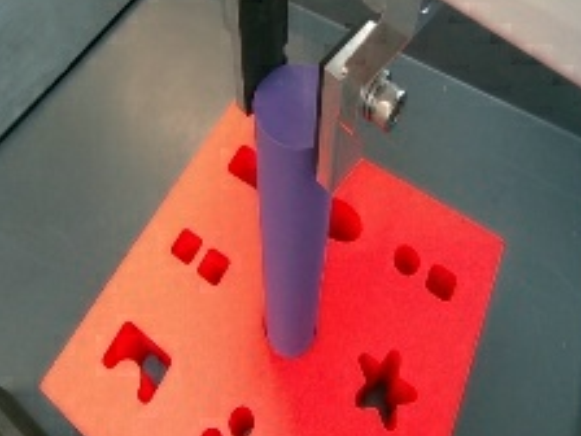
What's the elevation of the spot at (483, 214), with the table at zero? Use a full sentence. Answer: The spot at (483, 214) is 0.0 centimeters above the table.
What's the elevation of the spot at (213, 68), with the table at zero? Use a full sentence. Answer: Relative to the table, the height of the spot at (213, 68) is 0.0 centimeters.
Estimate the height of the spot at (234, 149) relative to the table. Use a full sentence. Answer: The spot at (234, 149) is 4.9 centimeters above the table.
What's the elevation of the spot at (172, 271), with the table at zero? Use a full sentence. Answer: Measured up from the table, the spot at (172, 271) is at 4.9 centimeters.
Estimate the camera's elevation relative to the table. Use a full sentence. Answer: The lens's height over the table is 30.0 centimeters.
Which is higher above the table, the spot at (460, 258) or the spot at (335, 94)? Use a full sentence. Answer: Of the spot at (460, 258) and the spot at (335, 94), the spot at (335, 94) is higher.
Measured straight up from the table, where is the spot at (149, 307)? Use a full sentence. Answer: Measured up from the table, the spot at (149, 307) is at 4.9 centimeters.
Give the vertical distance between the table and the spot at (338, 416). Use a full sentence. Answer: Relative to the table, the height of the spot at (338, 416) is 4.9 centimeters.
